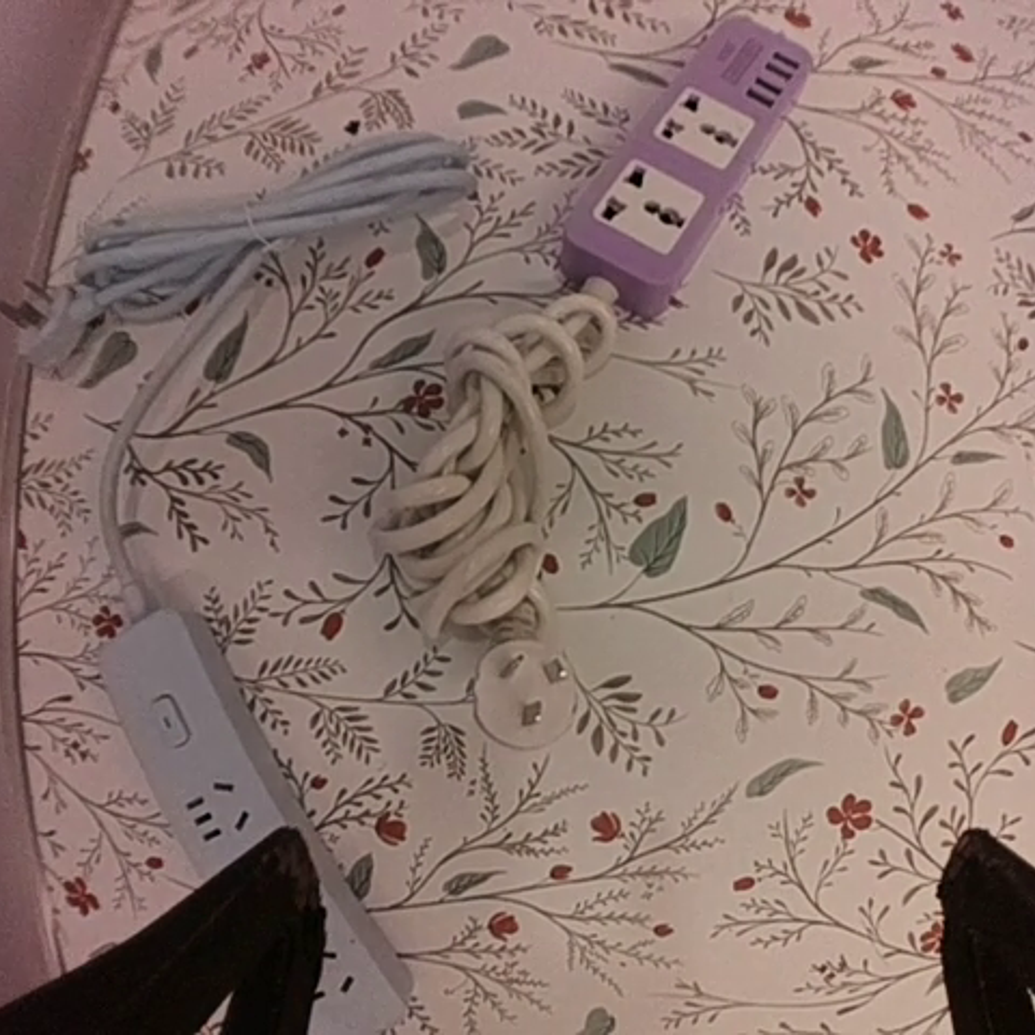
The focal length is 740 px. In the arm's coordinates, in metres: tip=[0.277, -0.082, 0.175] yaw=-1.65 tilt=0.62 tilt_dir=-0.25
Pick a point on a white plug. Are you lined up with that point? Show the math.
White plug: pixel (522, 695)
Going straight down, the gripper lands at: (574, 731)
Gap right in the image: about -0.019 m
Gap up in the image: about 0.014 m
Image right, in the arm's axes = (cos(yaw), sin(yaw)) = (cos(-1.65), sin(-1.65)) = (-0.079, -0.997)
Image up, in the arm's axes = (-sin(yaw), cos(yaw)) = (0.997, -0.079)
Move = gap right * image right + gap up * image up = -0.019 * (-0.079, -0.997) + 0.014 * (0.997, -0.079) = (0.015, 0.018) m
New position = tip + move = (0.277, -0.082) + (0.015, 0.018) = (0.292, -0.064) m
Length of the move = sqrt(0.015^2 + 0.018^2) = 0.023 m
Lined up (within 0.02 m)? 0.023 >= 0.02, so no
